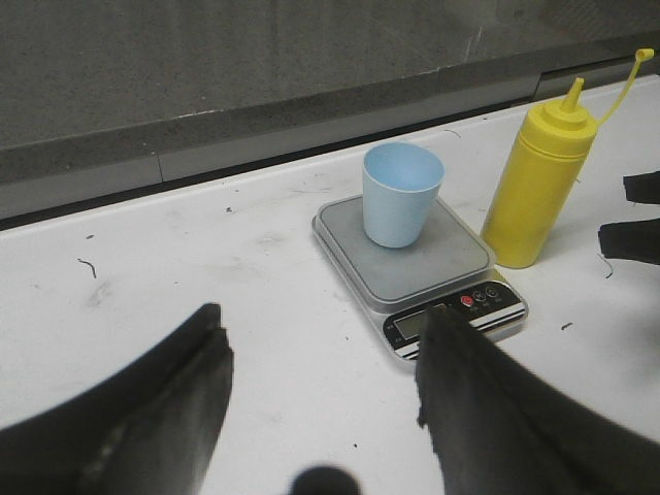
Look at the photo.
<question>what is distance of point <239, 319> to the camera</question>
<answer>47.2 cm from the camera.</answer>
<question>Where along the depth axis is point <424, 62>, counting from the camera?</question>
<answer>It's roughly 68.3 cm from the lens.</answer>
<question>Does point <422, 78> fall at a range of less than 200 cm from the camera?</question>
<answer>Yes.</answer>
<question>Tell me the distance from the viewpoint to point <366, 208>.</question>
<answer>Depth: 48.2 cm.</answer>
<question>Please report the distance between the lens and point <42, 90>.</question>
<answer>About 56.7 cm from the camera.</answer>
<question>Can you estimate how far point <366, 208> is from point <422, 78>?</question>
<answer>That's roughly 26.6 cm.</answer>
